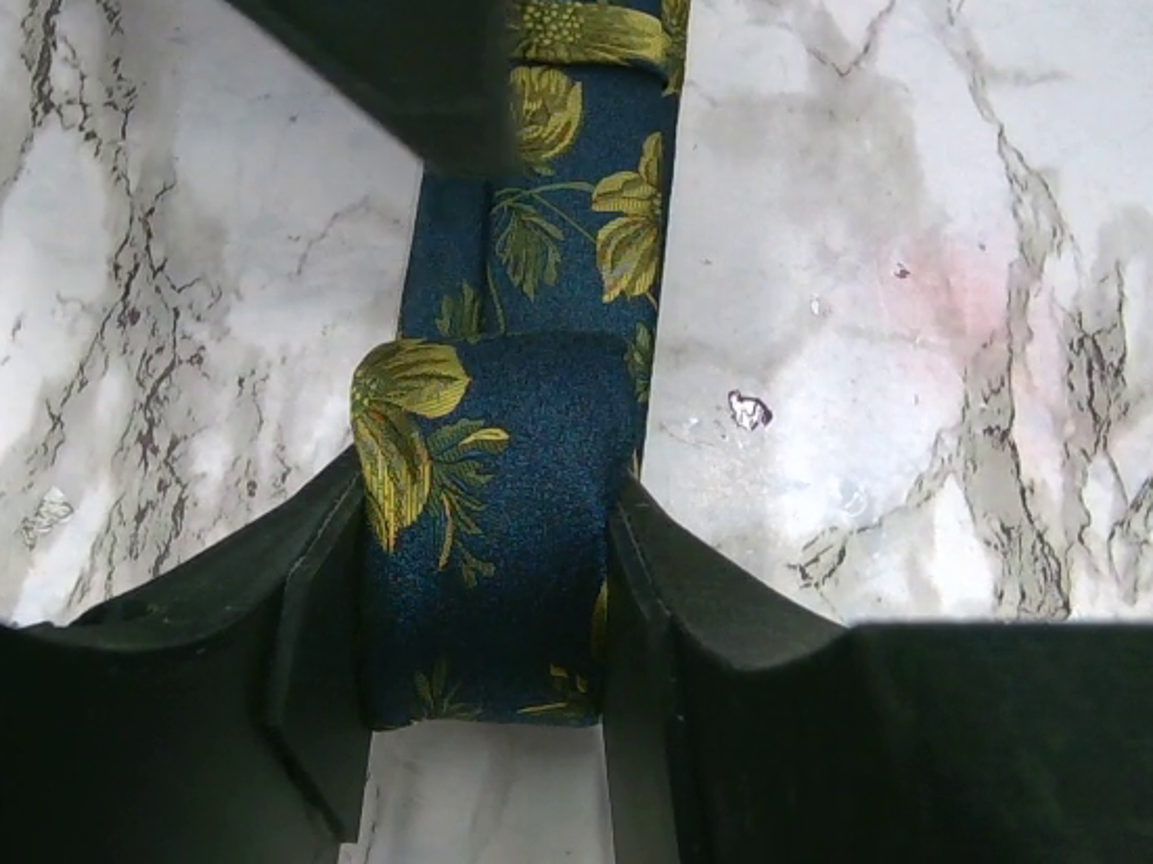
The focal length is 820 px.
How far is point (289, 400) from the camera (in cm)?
16.7
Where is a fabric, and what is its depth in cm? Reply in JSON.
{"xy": [496, 419], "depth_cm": 11.3}
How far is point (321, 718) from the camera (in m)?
0.091
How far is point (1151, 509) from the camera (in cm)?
17.2
